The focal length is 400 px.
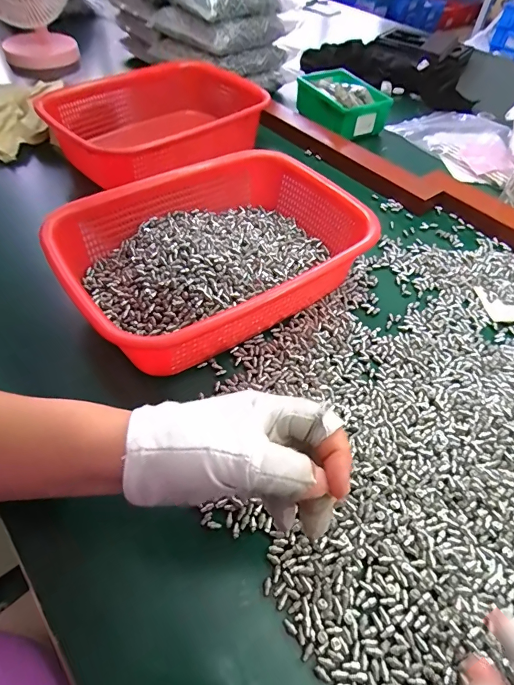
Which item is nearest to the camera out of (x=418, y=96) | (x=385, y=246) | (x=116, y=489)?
(x=116, y=489)

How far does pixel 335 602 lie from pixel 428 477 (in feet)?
0.367

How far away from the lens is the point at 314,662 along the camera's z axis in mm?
235

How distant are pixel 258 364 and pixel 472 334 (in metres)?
0.216

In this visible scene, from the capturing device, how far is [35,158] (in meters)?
0.562

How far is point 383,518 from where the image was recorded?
0.920ft

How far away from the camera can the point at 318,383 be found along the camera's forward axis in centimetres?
34.6

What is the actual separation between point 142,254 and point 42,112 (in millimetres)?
295

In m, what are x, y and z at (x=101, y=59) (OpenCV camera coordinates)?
(-0.462, -0.841, 1.198)

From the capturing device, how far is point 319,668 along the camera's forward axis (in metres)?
0.230

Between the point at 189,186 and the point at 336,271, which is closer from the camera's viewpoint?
the point at 336,271

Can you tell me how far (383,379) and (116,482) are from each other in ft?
0.792

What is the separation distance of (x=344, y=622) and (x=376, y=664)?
0.025 meters

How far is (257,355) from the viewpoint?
370 mm

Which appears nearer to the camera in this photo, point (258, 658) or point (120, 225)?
point (258, 658)

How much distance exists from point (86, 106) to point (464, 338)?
1.901 ft

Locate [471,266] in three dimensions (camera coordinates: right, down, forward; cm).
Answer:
(24.0, -8.5, 45.1)

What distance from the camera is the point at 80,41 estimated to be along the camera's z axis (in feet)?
3.345

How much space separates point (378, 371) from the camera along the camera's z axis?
366mm

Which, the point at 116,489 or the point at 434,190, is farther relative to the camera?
the point at 434,190

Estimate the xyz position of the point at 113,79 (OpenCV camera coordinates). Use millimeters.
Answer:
(-209, -382, 587)

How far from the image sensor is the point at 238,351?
1.213ft

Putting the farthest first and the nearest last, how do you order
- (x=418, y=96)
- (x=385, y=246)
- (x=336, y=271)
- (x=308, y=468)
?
1. (x=418, y=96)
2. (x=385, y=246)
3. (x=336, y=271)
4. (x=308, y=468)
